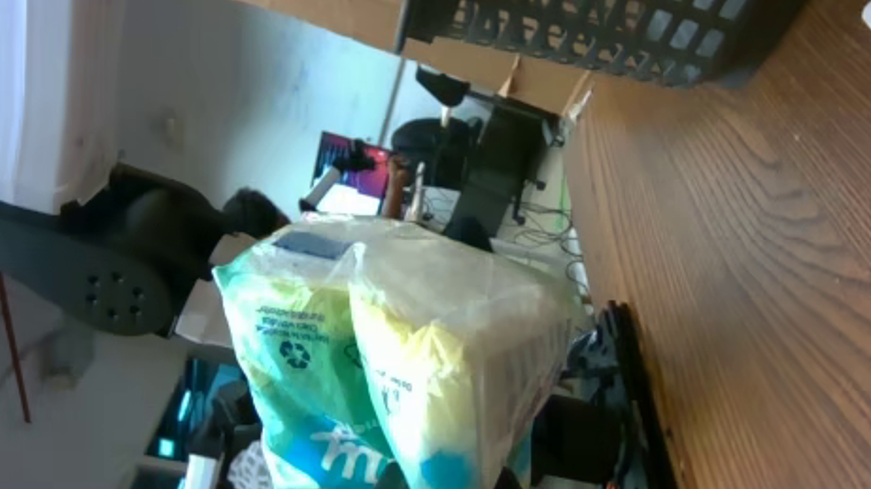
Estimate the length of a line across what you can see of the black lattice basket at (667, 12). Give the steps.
Real size ≈ 30.0 cm
Edge pixels: (403, 12), (796, 12)
Apparent size = 796 − 403 = 393 px
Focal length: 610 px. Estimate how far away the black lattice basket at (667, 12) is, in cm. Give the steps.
Distance = focal length × real size / apparent size = 610 × 30.0 / 393 = 46.6 cm
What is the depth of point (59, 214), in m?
0.335
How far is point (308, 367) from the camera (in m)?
0.101
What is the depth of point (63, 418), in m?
4.059
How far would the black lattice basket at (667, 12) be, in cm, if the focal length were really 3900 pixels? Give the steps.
Distance = focal length × real size / apparent size = 3900 × 30.0 / 393 = 297.7 cm
